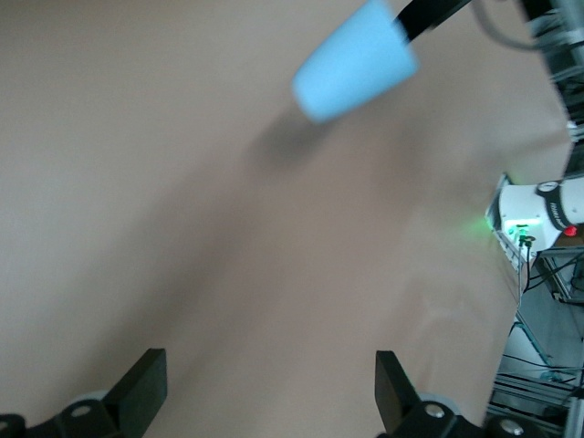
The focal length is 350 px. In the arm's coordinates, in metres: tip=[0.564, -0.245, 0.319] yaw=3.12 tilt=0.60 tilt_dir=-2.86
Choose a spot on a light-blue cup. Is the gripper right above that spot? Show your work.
Light-blue cup: at (366, 57)
Where the gripper would land: (142, 294)
Offset right in the image ≈ 0.171 m
Offset up in the image ≈ 0.247 m
Image right, in the arm's axes = (cos(yaw), sin(yaw)) = (cos(3.12), sin(3.12)) = (-1.000, 0.022)
Image up, in the arm's axes = (-sin(yaw), cos(yaw)) = (-0.022, -1.000)
Move = offset right * image right + offset up * image up = 0.171 * (-1.000, 0.022) + 0.247 * (-0.022, -1.000) = (-0.176, -0.243) m
New position = tip + move = (0.564, -0.245) + (-0.176, -0.243) = (0.388, -0.488) m
Length of the move = sqrt((-0.176)^2 + (-0.243)^2) = 0.300 m
Lined up (within 0.02 m)? 0.300 >= 0.02, so no
